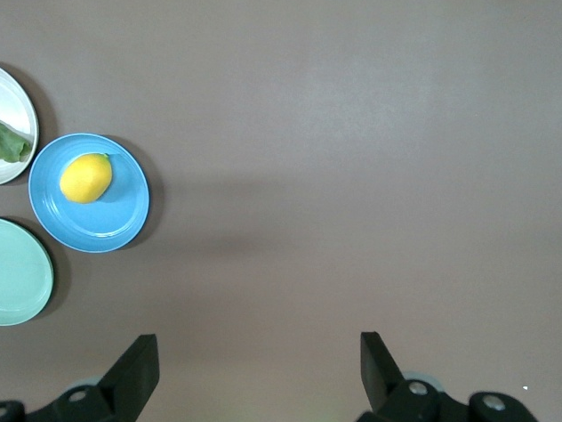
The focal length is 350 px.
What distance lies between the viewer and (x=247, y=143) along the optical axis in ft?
1.871

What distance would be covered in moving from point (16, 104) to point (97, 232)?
0.244m

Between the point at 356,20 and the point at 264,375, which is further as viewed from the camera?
the point at 264,375

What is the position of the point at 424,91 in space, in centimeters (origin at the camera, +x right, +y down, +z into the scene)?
(22.9, -19.1, 54.5)

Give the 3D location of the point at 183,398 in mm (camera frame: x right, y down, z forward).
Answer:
(-191, 366, 667)

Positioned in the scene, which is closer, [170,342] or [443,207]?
[443,207]

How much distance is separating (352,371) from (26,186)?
67.7 centimetres

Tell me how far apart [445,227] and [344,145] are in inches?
8.84

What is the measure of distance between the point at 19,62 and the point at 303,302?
0.621 metres

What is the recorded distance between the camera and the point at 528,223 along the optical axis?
582 millimetres

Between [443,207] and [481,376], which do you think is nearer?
[443,207]

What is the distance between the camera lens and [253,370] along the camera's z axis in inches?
25.64

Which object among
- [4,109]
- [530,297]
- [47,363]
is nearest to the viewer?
[4,109]

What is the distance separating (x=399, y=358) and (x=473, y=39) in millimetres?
558

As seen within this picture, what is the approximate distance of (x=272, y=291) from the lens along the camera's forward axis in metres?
0.619

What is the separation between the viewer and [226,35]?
53.9 centimetres

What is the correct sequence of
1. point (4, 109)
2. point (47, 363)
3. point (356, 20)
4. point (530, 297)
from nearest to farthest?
point (356, 20)
point (4, 109)
point (530, 297)
point (47, 363)

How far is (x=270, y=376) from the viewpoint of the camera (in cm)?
65.3

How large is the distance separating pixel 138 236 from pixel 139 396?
51.9 centimetres

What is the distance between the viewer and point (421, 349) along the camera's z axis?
0.633m

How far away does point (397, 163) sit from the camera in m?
0.569

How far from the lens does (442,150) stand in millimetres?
562

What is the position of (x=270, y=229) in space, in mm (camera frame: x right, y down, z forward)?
(-18, 32, 597)
